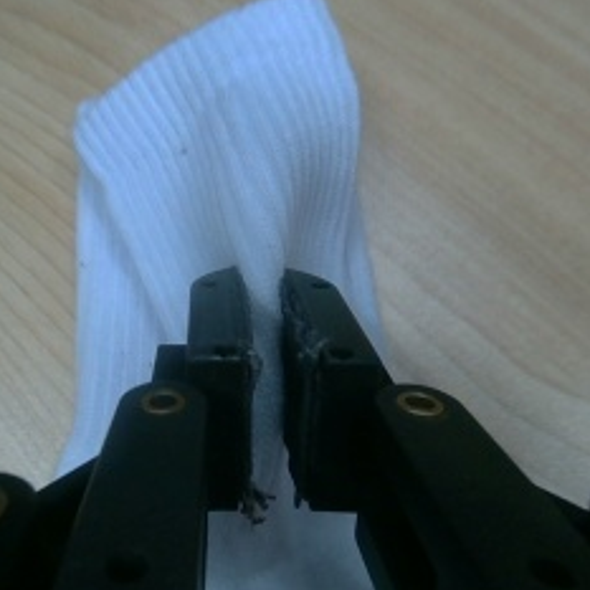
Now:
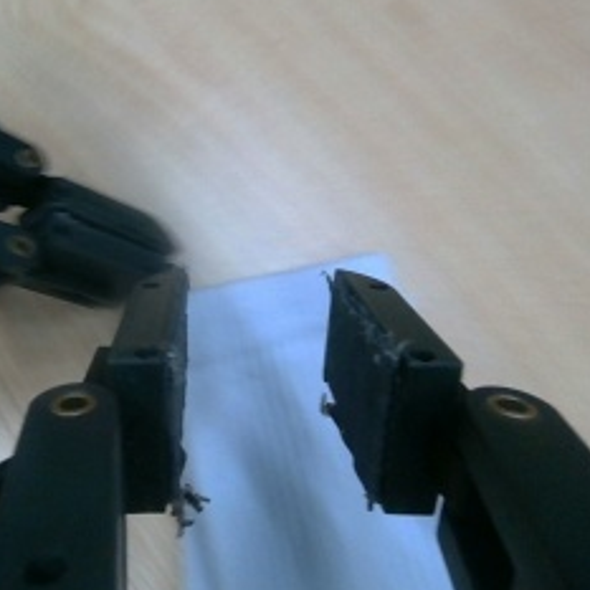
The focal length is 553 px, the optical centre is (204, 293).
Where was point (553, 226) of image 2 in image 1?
[583, 117]
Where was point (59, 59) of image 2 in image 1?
out of view
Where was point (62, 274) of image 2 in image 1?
moved
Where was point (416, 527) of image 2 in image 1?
hidden
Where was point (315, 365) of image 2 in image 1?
hidden
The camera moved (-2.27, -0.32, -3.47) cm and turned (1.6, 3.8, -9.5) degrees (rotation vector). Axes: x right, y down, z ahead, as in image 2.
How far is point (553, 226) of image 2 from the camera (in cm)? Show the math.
Match in image 1: (583, 117)
Lens distortion: small
Corrected for the turn = (583, 117) rotated by (-1.6, -3.8, 9.5) degrees = (550, 199)
Parallax in y = 199 - 226 = -27 px
Pixels from centre = 199 - 293 = -94 px
Depth = (focal length · move down - pixels from centre · move ahead) / parallax = (553 · (-0.32) - (-94) · (-3.47)) / (-27) = (-176.96 - 326.18) / (-27) = -503.14 / (-27) = 18.6 cm
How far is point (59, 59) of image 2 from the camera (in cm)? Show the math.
Match in image 1: out of view, so can't triangulate
Estimated depth ≈ 21.2 cm
